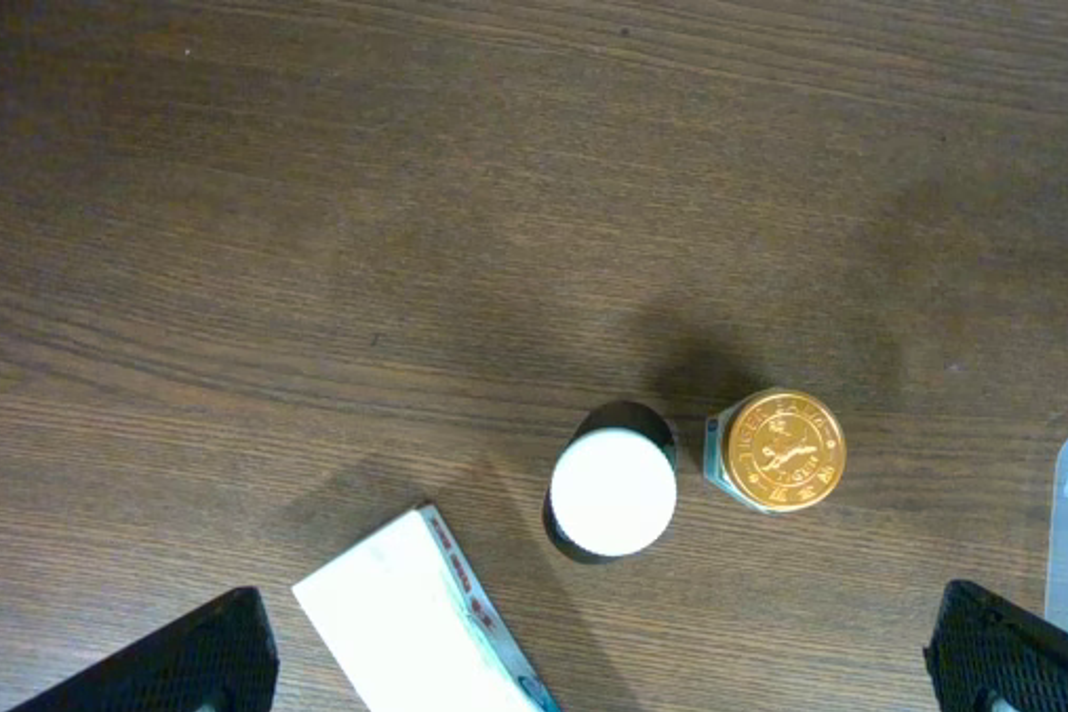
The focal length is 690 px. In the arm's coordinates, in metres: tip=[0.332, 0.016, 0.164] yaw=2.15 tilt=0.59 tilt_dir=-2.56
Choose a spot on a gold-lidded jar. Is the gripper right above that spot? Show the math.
Gold-lidded jar: at (772, 434)
Spot straight below the gripper: (604, 560)
Offset right in the image ≈ 0.054 m
Offset up in the image ≈ 0.034 m
Image right, in the arm's axes = (cos(yaw), sin(yaw)) = (cos(2.15), sin(2.15)) = (-0.547, 0.837)
Image up, in the arm's axes = (-sin(yaw), cos(yaw)) = (-0.837, -0.547)
Move = offset right * image right + offset up * image up = 0.054 * (-0.547, 0.837) + 0.034 * (-0.837, -0.547) = (-0.058, 0.027) m
New position = tip + move = (0.332, 0.016) + (-0.058, 0.027) = (0.274, 0.043) m
Length of the move = sqrt((-0.058)^2 + 0.027^2) = 0.064 m
Lined up (within 0.02 m)? 0.064 >= 0.02, so no
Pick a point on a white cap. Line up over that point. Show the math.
White cap: at (614, 481)
Spot straight below the gripper: (604, 560)
Offset right in the image ≈ 0.002 m
Offset up in the image ≈ 0.019 m
Image right, in the arm's axes = (cos(yaw), sin(yaw)) = (cos(2.15), sin(2.15)) = (-0.547, 0.837)
Image up, in the arm's axes = (-sin(yaw), cos(yaw)) = (-0.837, -0.547)
Move = offset right * image right + offset up * image up = 0.002 * (-0.547, 0.837) + 0.019 * (-0.837, -0.547) = (-0.017, -0.009) m
New position = tip + move = (0.332, 0.016) + (-0.017, -0.009) = (0.315, 0.007) m
Length of the move = sqrt((-0.017)^2 + (-0.009)^2) = 0.019 m
Lined up to begin with (within 0.02 m)? 0.019 < 0.02, so yes
